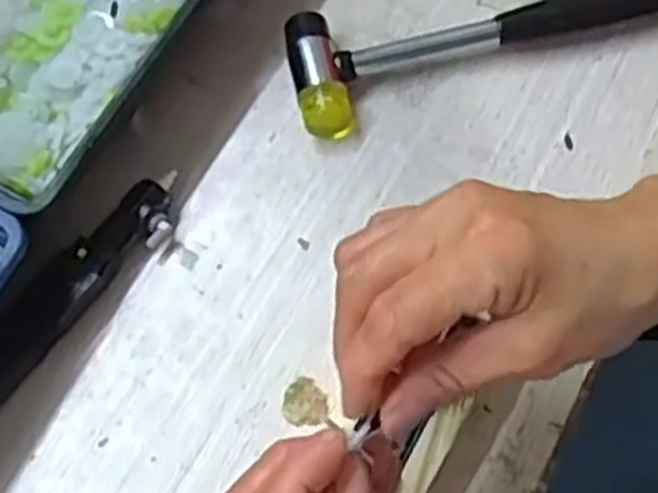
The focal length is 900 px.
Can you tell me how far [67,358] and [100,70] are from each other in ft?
0.420

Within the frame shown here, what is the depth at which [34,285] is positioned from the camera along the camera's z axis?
0.388m

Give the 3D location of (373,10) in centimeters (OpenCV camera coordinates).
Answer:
(2.3, -12.4, 45.9)

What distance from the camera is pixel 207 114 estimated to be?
17.51 inches

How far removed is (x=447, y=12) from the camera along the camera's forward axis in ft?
1.501

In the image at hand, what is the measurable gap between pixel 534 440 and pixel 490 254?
13.9cm

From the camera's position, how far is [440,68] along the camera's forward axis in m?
0.437

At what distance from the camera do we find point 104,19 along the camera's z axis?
409 mm

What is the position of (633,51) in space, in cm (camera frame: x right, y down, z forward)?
(15.1, -9.7, 43.4)

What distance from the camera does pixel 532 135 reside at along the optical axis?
42.1 cm

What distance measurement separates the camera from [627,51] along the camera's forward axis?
1.426ft

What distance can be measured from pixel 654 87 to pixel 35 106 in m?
0.291

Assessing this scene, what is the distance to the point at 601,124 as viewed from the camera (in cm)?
41.9

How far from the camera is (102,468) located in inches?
14.92

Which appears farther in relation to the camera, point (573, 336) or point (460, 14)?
point (460, 14)

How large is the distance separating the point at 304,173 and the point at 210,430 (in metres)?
0.124

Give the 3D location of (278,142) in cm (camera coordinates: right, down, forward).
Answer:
(-2.4, -5.1, 43.2)

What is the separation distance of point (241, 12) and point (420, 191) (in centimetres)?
14.0

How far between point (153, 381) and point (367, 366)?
5.86 inches

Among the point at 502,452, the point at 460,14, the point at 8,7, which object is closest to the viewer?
the point at 502,452

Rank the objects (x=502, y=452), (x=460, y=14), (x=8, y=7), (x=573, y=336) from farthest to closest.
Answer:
(x=460, y=14), (x=8, y=7), (x=502, y=452), (x=573, y=336)

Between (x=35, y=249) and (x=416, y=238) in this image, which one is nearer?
(x=416, y=238)

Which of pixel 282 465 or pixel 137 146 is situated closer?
pixel 282 465
